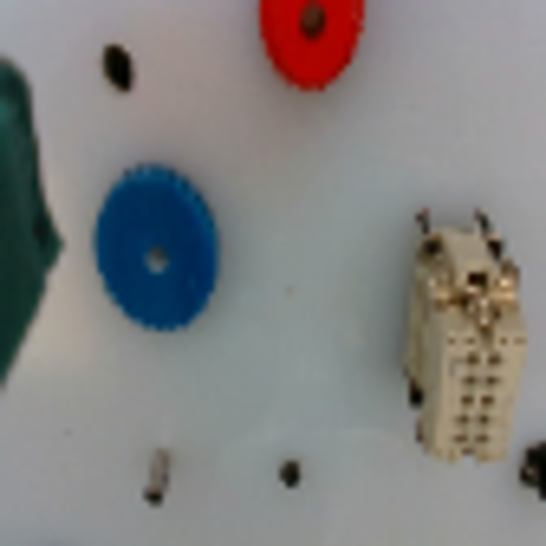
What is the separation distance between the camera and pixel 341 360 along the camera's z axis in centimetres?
34.5

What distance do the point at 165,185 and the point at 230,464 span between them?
218 mm

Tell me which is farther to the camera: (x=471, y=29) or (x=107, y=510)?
(x=107, y=510)

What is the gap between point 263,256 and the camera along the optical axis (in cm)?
32.8

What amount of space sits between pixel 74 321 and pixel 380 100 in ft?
0.886

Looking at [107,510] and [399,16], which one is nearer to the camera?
[399,16]

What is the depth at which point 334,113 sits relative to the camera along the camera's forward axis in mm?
293

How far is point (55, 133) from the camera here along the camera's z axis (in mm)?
321

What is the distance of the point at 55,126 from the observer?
32.0 centimetres

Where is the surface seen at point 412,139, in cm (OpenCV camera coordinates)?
(8.5, -8.3, 29.4)

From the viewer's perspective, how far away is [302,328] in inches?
13.30

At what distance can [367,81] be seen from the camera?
0.283m

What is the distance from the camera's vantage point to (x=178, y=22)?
292 millimetres

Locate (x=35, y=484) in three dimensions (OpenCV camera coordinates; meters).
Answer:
(-0.222, 0.195, 0.409)

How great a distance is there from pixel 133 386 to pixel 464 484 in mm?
266

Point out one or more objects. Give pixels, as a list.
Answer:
- red gear (308, 35)
- blue gear (152, 243)

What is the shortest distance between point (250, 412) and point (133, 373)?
95 mm
